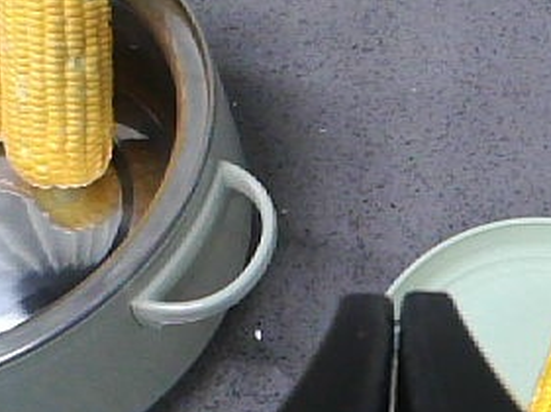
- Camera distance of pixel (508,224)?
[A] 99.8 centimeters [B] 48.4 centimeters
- B
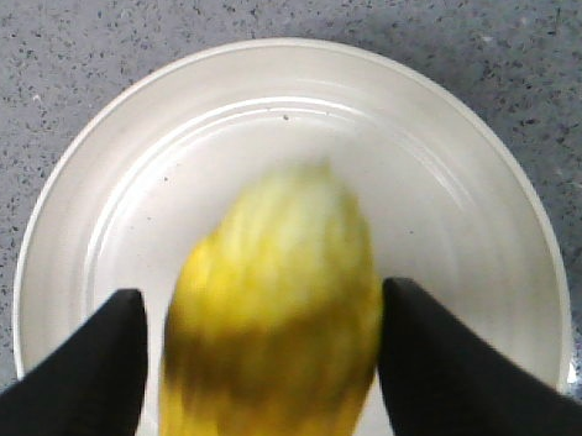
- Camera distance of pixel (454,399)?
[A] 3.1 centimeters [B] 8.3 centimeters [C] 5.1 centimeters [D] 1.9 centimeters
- B
